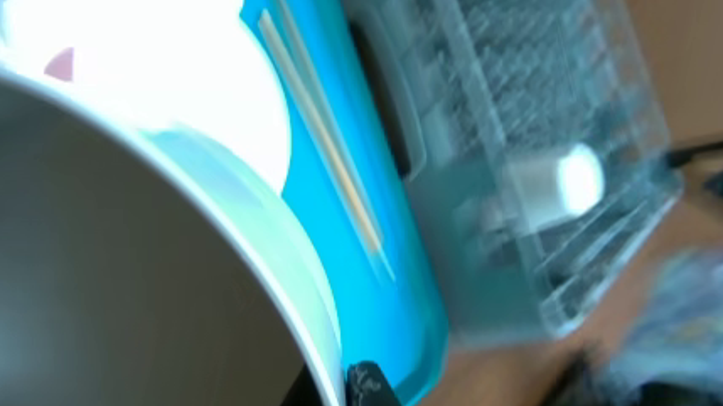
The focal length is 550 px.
Operator: camera to the spot at 462,101 distance pls
Robot: 0.452 meters or so.
Operator: How much distance separates the camera from the spot at 277,359?
Robot: 0.119 meters from the camera.
Operator: How far is the spot at 9,400 from me, looking through this camera?
Robot: It's about 0.128 meters away.
Operator: Tell me which of the spot at 166,86 and the spot at 110,342 sits nearer to the lens.
Robot: Should be the spot at 110,342.
Operator: The spot at 42,282 is how far from the camera?
Robot: It's 0.128 meters away.
